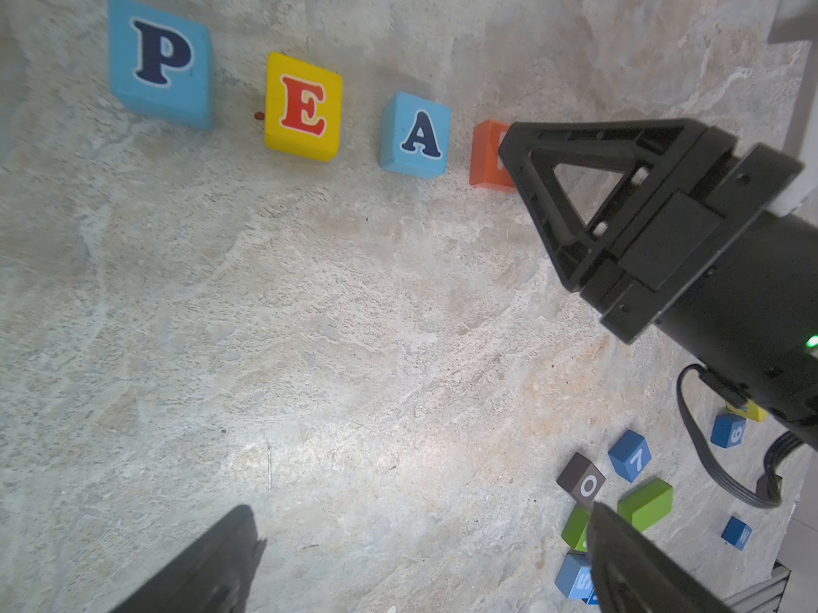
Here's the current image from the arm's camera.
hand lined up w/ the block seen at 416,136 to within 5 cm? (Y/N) N
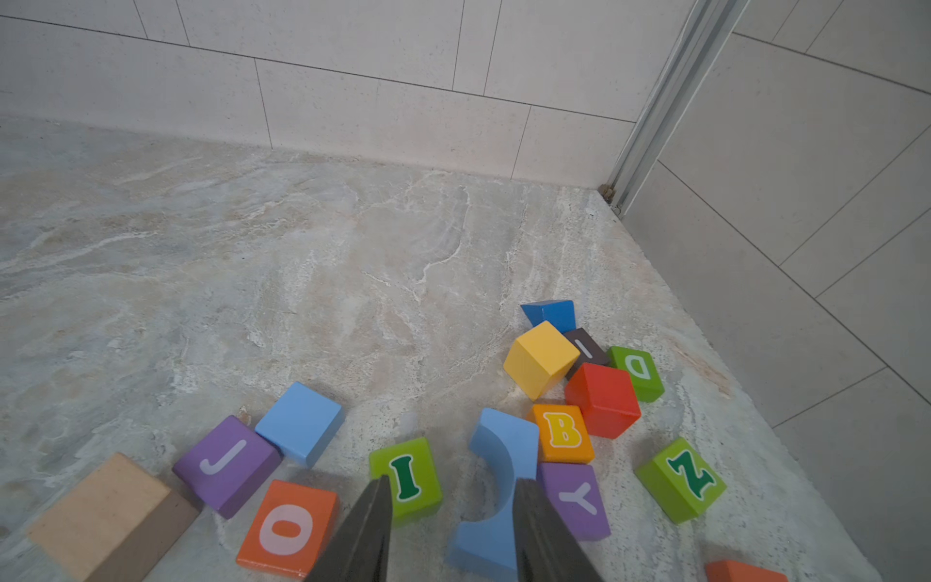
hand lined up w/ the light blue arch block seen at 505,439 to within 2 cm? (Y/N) N
